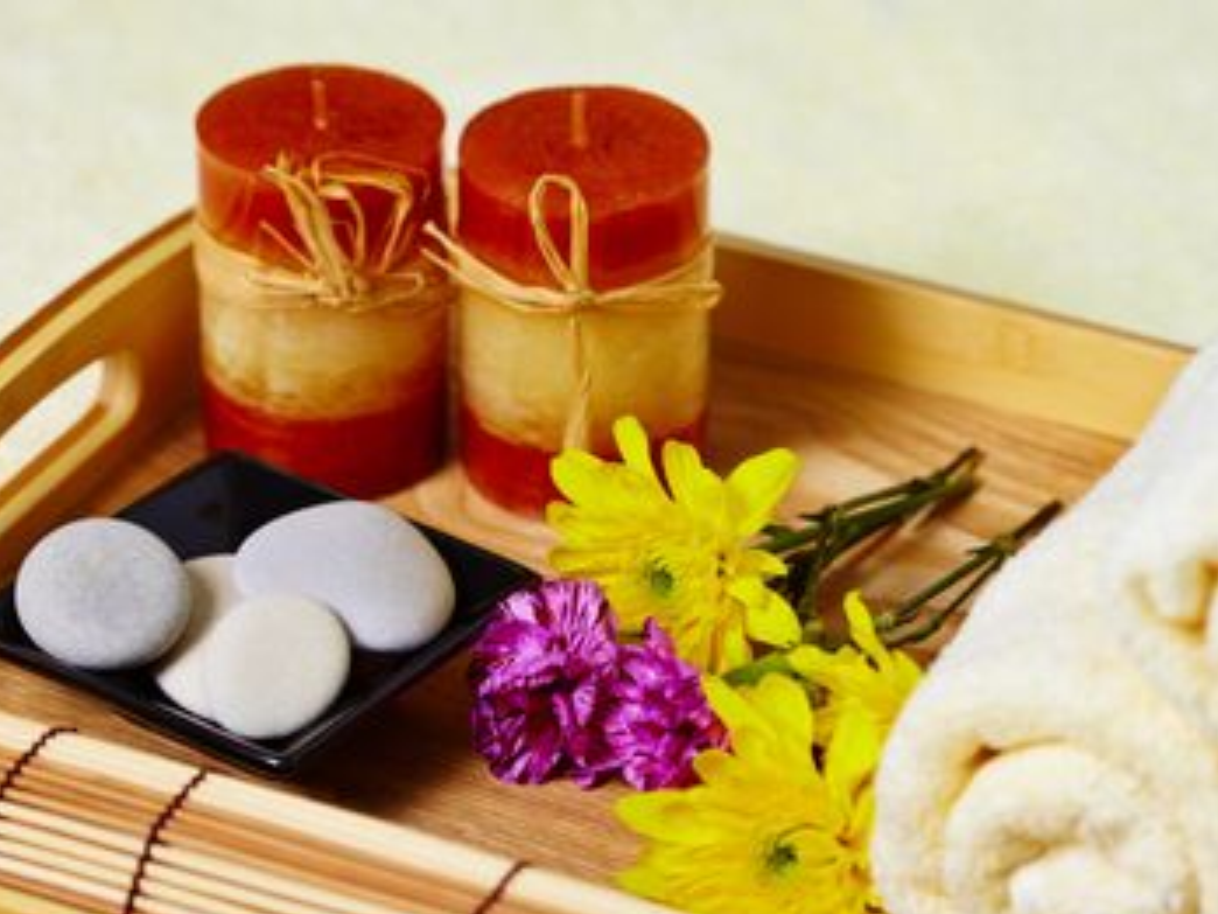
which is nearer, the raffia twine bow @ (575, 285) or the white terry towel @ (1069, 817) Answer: The white terry towel
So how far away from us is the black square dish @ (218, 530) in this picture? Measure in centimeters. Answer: About 116.9 cm
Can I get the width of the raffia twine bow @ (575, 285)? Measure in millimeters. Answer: About 73 mm
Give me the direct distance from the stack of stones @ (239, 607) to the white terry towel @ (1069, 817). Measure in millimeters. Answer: About 231 mm
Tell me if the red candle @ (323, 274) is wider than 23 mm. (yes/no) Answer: Yes
